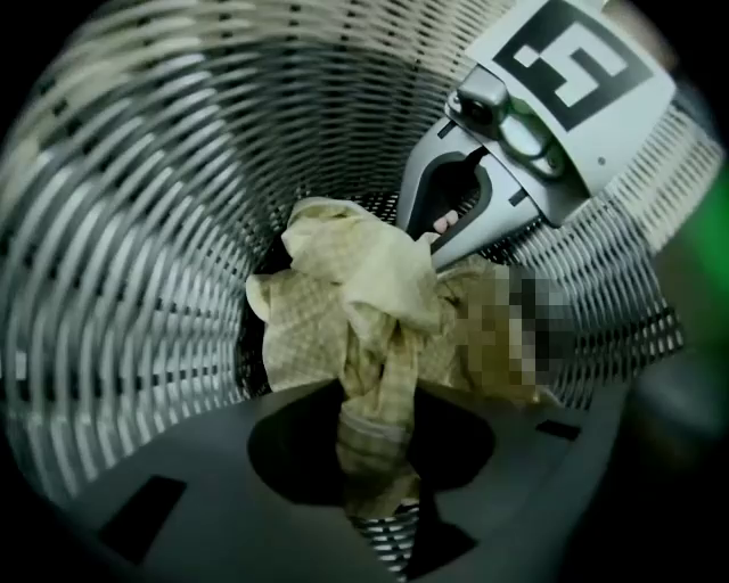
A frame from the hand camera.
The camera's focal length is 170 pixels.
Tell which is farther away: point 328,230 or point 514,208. Point 328,230
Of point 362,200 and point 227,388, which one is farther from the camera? Point 362,200
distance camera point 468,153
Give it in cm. Roughly 8.0 cm
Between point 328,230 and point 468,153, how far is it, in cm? Roughly 10.9 cm
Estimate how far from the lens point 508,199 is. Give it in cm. Roughly 7.7 cm
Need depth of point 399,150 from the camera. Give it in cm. Roughly 15.7 cm
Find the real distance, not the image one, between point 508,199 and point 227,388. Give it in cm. Roughly 22.1 cm
